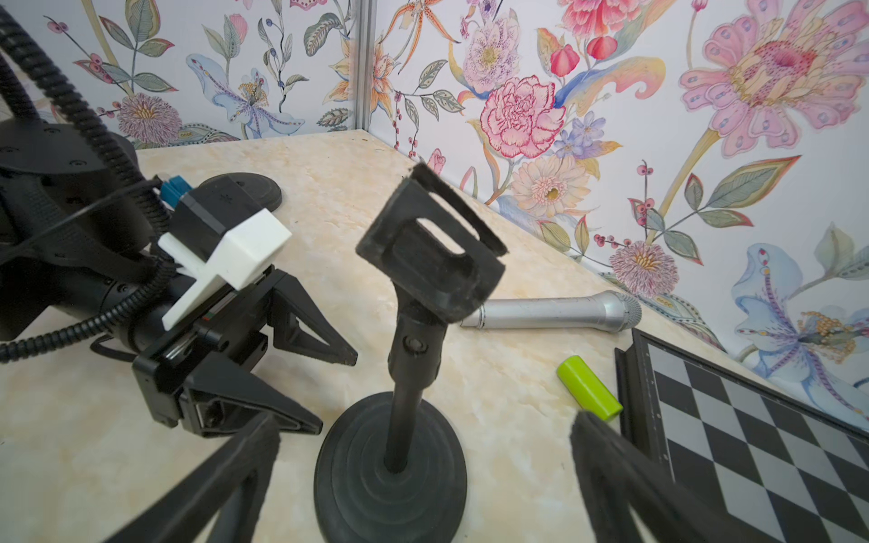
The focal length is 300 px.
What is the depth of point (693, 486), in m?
0.233
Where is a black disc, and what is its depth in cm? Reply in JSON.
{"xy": [372, 504], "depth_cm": 19.7}
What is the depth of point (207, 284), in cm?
15.9
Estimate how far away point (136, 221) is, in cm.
17.9
